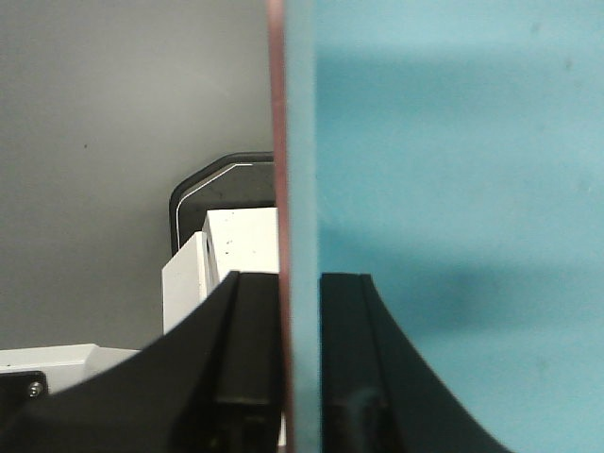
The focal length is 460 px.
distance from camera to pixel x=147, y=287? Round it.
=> 116 cm.
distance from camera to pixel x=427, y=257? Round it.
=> 18 cm.
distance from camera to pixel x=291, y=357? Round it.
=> 9 cm.
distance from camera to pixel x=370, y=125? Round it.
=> 17 cm.
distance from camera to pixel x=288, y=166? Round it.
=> 10 cm.
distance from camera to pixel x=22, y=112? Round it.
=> 108 cm.
